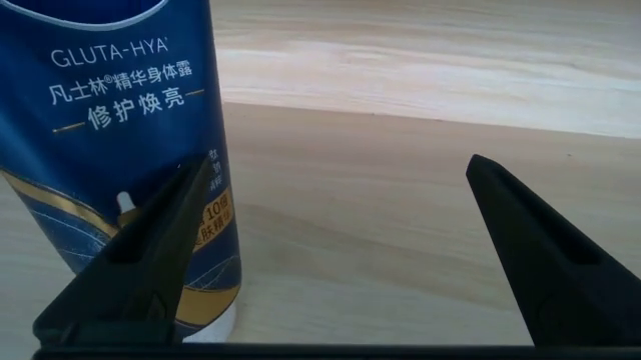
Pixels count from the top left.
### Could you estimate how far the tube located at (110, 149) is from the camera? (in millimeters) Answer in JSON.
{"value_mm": 94}

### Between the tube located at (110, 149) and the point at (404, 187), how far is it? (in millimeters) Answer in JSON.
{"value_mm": 205}

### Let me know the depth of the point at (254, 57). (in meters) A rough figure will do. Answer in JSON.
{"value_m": 0.36}

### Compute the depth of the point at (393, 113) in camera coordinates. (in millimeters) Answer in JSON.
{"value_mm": 365}

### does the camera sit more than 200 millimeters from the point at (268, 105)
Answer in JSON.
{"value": true}

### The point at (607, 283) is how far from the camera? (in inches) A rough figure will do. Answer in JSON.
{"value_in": 3}

